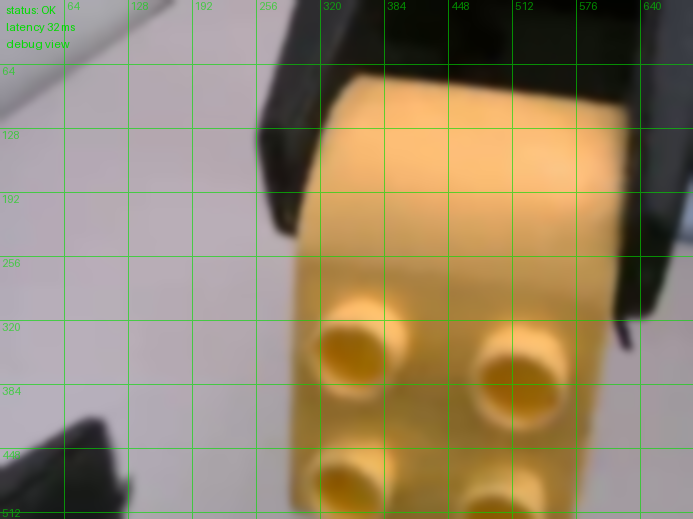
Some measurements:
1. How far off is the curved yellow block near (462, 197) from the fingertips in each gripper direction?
To land the fingertips on the curved yellow block near (462, 197), translate the gripper 0.1 in right, 1.5 in up and 0.1 in back.
